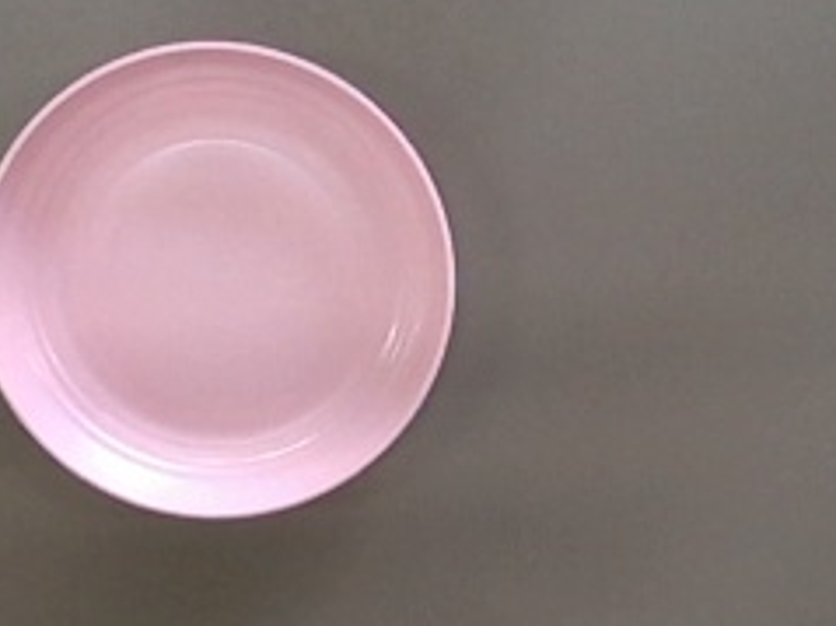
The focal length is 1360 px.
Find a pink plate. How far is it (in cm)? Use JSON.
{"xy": [211, 246], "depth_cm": 57.5}
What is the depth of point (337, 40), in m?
0.56
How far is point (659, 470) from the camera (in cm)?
59.1
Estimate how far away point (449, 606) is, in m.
0.60
